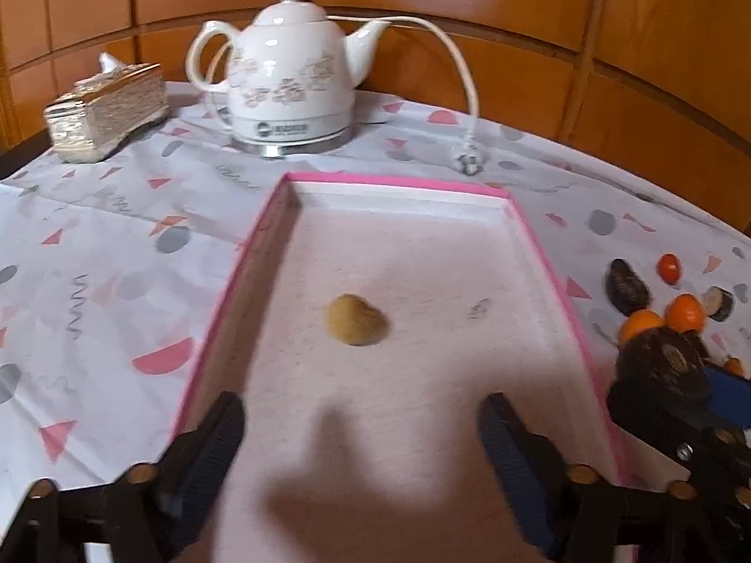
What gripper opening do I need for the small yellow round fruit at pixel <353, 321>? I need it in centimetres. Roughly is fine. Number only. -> 2
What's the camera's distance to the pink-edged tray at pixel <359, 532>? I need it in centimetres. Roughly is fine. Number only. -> 13
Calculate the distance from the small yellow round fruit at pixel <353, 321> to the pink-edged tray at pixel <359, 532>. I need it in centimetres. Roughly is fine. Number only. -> 10
